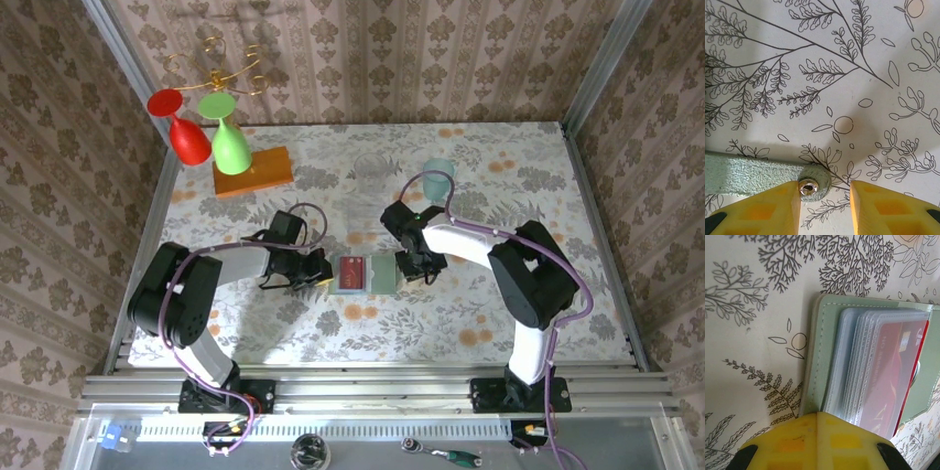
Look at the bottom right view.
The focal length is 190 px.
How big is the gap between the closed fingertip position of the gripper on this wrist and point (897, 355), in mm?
55

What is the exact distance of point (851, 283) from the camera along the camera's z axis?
0.277 feet

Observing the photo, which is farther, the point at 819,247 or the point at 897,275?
the point at 897,275

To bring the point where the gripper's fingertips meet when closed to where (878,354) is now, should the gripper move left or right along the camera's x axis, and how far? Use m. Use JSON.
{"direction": "right", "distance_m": 0.029}

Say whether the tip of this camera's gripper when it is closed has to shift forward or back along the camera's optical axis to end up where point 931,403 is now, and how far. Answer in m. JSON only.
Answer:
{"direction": "forward", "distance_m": 0.133}

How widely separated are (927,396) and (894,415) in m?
0.09

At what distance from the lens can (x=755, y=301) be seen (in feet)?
0.20

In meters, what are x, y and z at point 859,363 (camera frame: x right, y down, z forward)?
(0.017, 0.005, 0.087)

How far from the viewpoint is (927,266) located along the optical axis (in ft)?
0.41

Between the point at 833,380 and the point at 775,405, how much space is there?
28 mm

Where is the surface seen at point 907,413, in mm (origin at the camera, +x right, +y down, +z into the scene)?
(79, 57, 181)

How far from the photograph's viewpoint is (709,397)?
5.9cm

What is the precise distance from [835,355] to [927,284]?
0.09m

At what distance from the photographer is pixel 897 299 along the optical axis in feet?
0.37

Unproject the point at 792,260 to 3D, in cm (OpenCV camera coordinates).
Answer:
(-1.0, -3.1, 6.3)

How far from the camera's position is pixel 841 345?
0.08 metres

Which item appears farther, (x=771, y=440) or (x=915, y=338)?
(x=915, y=338)

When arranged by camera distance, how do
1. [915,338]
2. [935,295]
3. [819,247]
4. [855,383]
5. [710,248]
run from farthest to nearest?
[935,295], [915,338], [855,383], [819,247], [710,248]

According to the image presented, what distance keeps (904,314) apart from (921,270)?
4.6cm

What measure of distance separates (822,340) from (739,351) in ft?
0.11

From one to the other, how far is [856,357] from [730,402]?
54 mm

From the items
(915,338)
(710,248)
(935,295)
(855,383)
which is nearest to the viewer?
(710,248)

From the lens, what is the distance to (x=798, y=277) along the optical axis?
0.07 metres

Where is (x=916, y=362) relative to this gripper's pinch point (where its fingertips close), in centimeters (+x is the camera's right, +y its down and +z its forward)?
(6.3, -2.8, 3.1)

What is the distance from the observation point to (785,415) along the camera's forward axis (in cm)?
8.4

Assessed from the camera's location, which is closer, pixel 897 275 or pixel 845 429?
pixel 845 429

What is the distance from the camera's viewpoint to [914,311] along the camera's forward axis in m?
0.10
